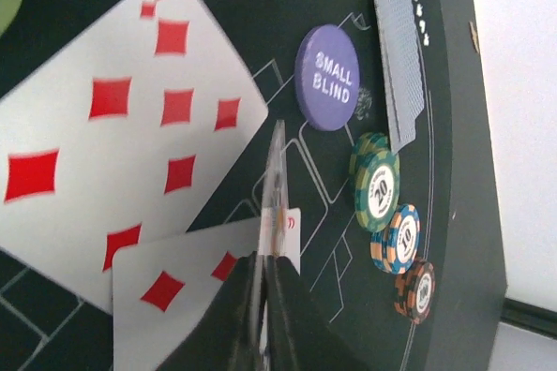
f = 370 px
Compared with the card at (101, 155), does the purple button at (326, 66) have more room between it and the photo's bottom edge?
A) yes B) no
A
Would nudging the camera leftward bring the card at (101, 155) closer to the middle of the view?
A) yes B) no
A
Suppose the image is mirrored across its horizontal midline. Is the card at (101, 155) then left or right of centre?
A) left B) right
A
